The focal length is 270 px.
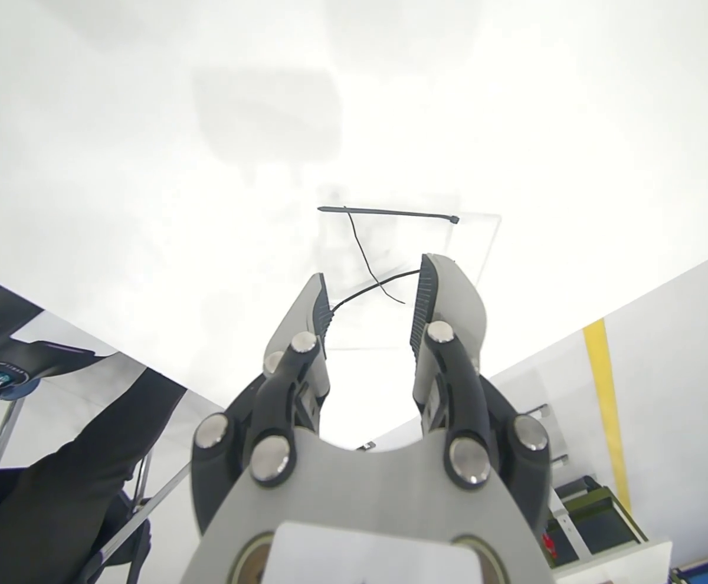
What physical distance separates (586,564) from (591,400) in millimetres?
818

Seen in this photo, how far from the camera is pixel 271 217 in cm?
16.3

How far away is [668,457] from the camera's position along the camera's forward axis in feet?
6.347

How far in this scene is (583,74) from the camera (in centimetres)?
12.7

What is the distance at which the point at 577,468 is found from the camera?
1916 mm

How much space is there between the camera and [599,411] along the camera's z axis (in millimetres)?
1547

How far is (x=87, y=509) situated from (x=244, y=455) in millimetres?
795

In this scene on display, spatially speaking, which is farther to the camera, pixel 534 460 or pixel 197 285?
pixel 197 285

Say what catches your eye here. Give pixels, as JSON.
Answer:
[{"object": "clear sheet", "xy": [479, 234]}]

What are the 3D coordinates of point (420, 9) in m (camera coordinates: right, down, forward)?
(0.032, -0.133, 0.112)

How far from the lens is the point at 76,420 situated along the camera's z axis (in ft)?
4.118

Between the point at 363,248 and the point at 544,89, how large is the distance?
13.7cm

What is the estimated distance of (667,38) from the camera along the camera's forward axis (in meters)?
0.118

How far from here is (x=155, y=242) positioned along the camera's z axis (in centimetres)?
16.8

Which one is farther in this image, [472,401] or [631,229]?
[631,229]

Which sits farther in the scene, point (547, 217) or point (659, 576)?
point (659, 576)

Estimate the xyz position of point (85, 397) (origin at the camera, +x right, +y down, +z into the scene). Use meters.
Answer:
(-1.068, 0.415, 1.182)

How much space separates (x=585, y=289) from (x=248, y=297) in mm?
271
